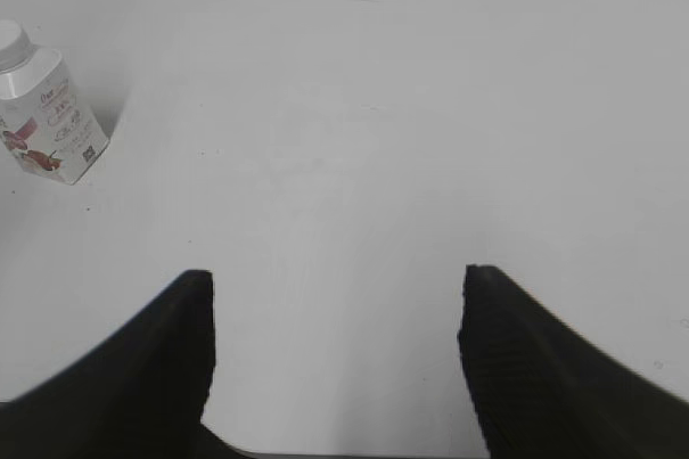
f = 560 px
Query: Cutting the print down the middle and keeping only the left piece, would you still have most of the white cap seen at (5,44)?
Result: Yes
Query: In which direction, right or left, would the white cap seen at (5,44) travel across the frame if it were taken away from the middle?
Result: Left
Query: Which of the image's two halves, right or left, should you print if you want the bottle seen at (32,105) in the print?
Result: Left
